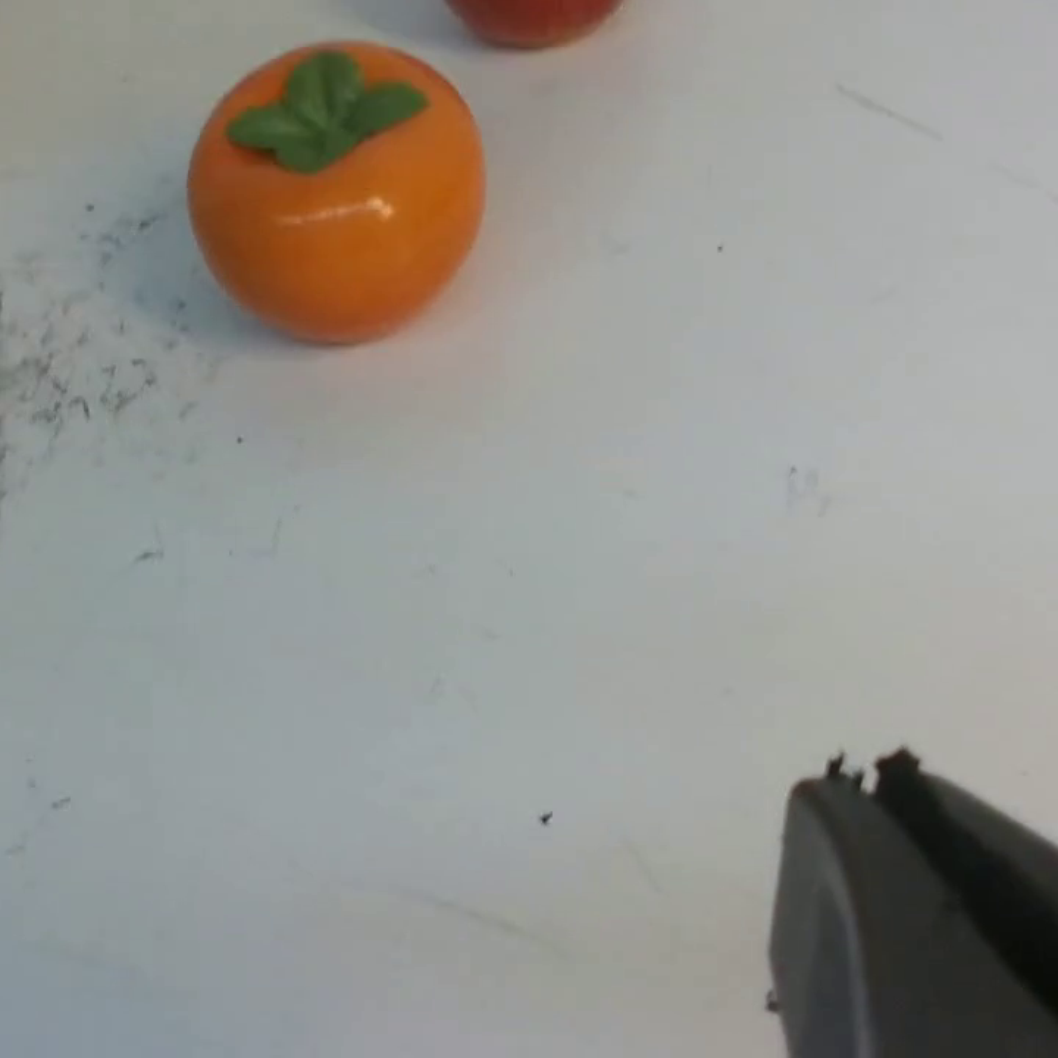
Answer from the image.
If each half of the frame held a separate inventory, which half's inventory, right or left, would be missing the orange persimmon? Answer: right
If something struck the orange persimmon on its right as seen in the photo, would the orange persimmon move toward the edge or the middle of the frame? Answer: the edge
